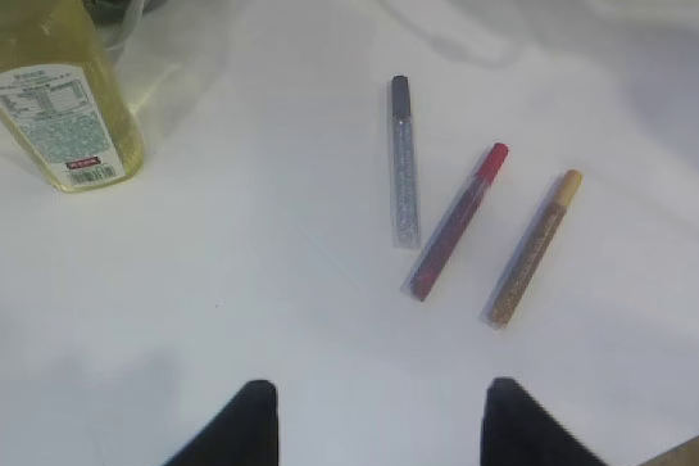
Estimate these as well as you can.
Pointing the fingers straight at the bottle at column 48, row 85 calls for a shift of 160 millimetres to the left and 39 millimetres up.
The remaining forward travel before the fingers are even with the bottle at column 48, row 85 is 215 millimetres.
